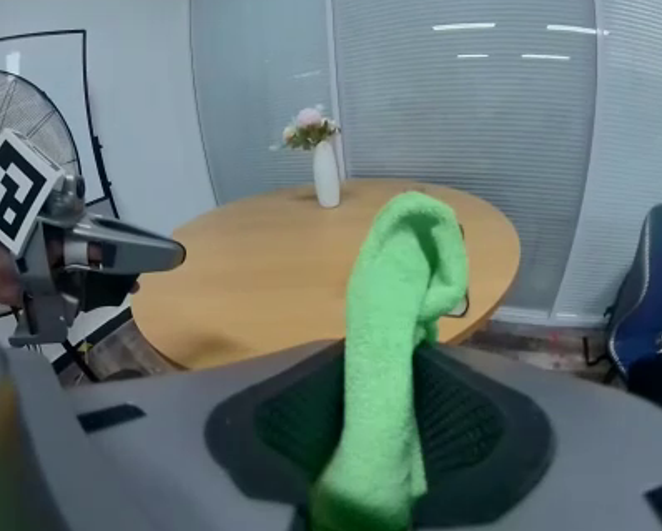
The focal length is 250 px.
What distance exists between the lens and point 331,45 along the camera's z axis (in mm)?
851

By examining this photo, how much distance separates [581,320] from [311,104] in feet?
5.77

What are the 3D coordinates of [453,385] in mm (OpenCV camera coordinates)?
(38, 41, 75)

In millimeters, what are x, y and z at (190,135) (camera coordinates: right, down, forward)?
(-1001, -830, 1528)

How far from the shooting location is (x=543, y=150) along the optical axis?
66.8 centimetres

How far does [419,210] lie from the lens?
0.10 meters

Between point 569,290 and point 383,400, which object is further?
point 569,290

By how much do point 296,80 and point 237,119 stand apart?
1.627 feet

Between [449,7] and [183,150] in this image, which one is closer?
[449,7]

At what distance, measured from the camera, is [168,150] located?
1.48 meters

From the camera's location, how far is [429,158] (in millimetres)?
926

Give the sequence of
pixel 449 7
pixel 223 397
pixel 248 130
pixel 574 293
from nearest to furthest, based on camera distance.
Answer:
1. pixel 223 397
2. pixel 449 7
3. pixel 574 293
4. pixel 248 130

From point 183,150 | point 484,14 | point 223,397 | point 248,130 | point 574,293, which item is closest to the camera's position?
point 223,397

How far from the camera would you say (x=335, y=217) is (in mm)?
699

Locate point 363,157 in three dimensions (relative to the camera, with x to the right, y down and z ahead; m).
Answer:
(0.137, -0.495, 1.077)

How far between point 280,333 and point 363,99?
39.95 inches

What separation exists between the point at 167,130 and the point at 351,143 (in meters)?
1.27

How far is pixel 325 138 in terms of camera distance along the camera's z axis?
2.212 feet

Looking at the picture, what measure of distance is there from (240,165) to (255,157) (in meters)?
0.16

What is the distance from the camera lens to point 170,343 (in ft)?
1.17

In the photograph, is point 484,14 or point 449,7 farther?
point 449,7

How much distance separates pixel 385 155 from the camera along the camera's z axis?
1020mm

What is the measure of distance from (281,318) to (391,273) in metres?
0.30
